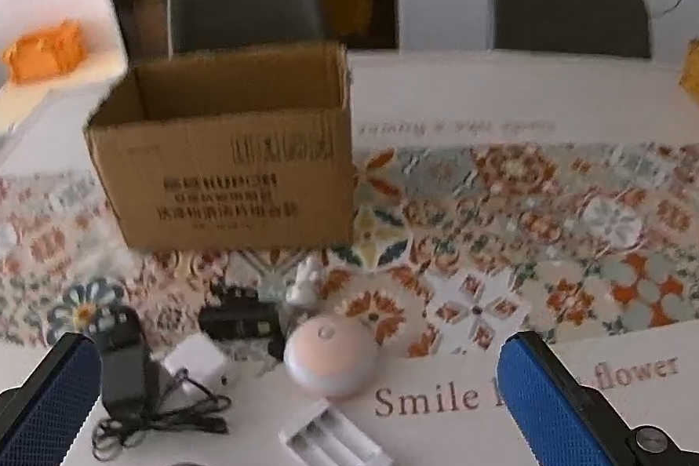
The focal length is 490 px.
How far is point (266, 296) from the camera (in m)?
0.43
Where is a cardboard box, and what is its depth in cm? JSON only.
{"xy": [211, 150], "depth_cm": 39.4}
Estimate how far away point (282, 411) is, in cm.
34.3
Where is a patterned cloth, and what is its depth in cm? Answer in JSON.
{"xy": [577, 242], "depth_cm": 43.5}
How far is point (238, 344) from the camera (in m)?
0.39
